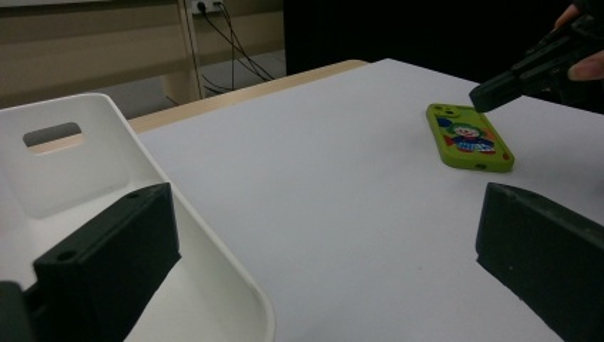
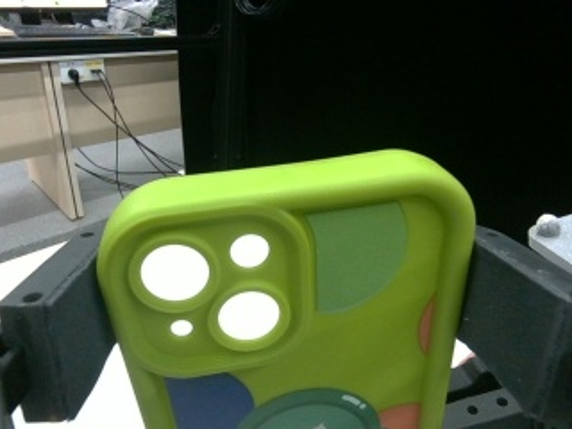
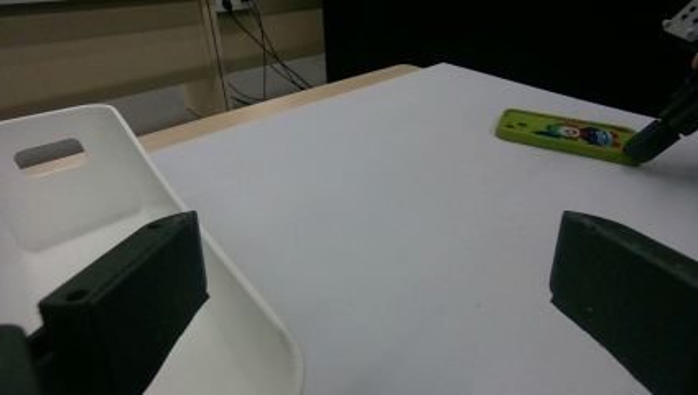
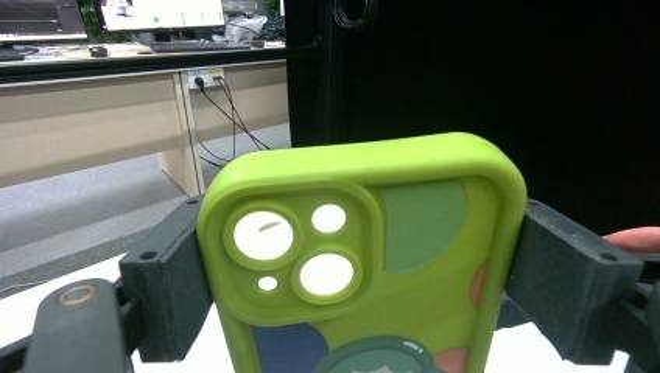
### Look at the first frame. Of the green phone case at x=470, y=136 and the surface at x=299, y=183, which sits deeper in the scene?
The green phone case at x=470, y=136, I'd say.

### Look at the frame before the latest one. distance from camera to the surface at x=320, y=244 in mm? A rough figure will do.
The camera is 284 mm from the surface at x=320, y=244.

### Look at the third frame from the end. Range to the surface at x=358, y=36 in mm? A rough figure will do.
Roughly 1071 mm.

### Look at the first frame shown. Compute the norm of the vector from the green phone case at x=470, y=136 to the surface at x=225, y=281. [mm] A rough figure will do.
Around 357 mm, point to point.

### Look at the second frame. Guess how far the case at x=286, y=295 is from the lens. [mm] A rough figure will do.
Somewhere near 84 mm.

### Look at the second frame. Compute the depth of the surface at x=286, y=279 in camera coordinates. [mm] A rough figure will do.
Maybe 83 mm.

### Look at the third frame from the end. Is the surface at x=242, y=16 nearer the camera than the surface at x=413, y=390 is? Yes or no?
no

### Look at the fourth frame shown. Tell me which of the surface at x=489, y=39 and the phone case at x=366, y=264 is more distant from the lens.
The surface at x=489, y=39, by depth.

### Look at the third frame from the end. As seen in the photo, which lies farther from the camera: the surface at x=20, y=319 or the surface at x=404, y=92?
That would be the surface at x=404, y=92.

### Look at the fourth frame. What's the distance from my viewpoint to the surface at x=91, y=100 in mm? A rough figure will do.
1320 mm from the camera.

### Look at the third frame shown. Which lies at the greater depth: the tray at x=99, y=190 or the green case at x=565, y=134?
The green case, it's more distant.

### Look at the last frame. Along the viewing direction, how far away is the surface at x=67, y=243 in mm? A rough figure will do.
Somewhere near 1498 mm.

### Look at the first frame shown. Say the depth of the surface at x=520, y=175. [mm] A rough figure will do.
The camera is 340 mm from the surface at x=520, y=175.

